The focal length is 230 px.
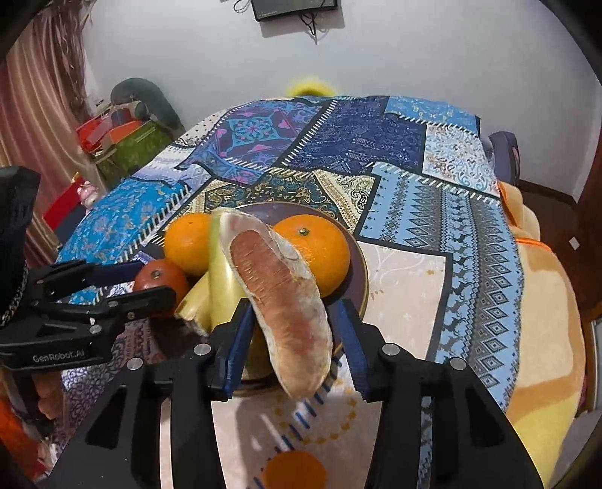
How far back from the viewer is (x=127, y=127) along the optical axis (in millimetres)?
1010

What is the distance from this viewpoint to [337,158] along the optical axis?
12.25 inches

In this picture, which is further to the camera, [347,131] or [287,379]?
[347,131]

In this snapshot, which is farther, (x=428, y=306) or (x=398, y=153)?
(x=398, y=153)

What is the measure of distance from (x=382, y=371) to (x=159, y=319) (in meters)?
0.181

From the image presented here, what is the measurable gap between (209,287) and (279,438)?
11.3 centimetres

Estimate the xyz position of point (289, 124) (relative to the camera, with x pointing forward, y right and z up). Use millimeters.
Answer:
(404, -8, 241)

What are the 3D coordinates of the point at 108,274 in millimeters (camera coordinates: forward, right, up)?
(150, -156, -21)

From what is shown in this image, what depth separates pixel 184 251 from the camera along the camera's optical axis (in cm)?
18.3

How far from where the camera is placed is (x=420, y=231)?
0.207 m

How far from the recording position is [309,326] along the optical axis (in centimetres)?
12.1

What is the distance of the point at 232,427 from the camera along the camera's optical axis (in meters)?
0.122

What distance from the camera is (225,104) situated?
1.149 meters

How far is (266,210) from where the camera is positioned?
0.245m

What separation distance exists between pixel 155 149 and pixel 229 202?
4.515 feet

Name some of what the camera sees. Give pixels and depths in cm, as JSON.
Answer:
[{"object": "pomelo wedge", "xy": [282, 297], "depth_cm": 12.1}, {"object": "plate", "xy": [359, 271], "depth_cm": 17.3}]

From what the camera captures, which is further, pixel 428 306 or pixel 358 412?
pixel 428 306

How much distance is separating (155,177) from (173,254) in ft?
0.908
